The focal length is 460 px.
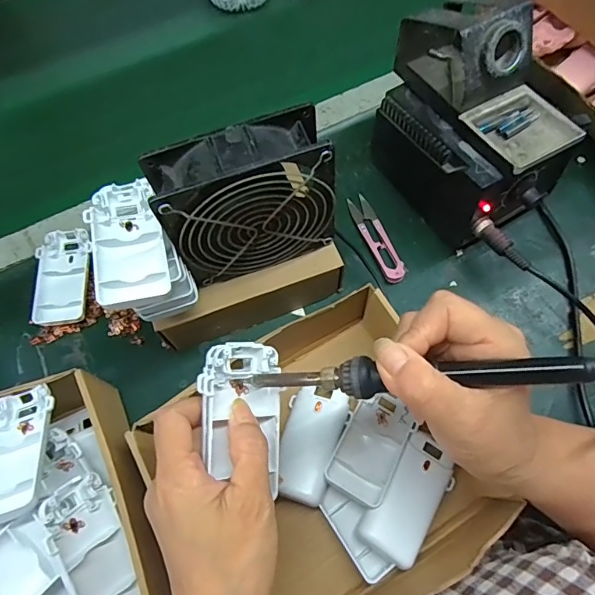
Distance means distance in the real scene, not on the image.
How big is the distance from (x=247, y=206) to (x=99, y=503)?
0.713 feet

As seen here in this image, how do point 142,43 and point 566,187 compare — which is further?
point 142,43

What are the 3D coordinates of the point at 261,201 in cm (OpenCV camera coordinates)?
(-2.4, -6.4, 30.4)

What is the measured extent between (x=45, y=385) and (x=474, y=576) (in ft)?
1.035

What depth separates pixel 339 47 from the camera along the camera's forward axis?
603mm

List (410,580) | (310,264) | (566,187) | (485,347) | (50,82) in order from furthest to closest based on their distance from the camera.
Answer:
(50,82) → (566,187) → (310,264) → (410,580) → (485,347)

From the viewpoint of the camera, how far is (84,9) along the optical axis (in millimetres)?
699

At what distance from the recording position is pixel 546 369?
0.718 feet

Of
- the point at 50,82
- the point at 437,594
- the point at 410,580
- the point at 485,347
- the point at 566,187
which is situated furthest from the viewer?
the point at 50,82

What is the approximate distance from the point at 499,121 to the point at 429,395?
0.269 metres

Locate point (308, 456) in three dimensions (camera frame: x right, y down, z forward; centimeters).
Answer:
(0.9, 11.9, 34.2)

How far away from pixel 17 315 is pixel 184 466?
0.281 m

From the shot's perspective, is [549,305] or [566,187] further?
[566,187]

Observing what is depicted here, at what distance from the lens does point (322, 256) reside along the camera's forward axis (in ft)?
1.267

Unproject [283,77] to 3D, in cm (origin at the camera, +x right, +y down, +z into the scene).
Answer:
(-1.9, -29.1, 60.2)

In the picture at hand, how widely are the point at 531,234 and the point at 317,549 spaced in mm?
348

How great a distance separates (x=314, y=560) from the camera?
33.6 centimetres

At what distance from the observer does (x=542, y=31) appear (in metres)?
0.527

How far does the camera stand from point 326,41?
598 mm

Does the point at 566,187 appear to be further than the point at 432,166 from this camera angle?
Yes

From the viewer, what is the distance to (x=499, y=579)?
26.1cm

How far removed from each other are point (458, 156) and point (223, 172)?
0.690 ft

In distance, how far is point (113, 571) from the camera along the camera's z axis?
28.8cm
